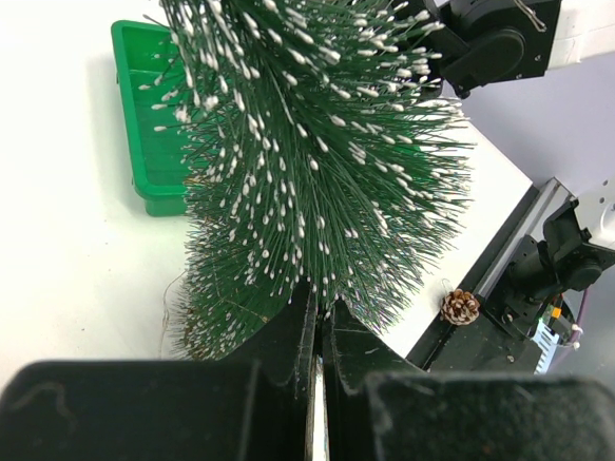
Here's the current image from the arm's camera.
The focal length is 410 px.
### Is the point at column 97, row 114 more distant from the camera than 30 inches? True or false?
false

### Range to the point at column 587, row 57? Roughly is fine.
around 12 inches

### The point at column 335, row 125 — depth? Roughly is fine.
around 4 inches

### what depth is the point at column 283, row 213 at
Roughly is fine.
around 5 inches

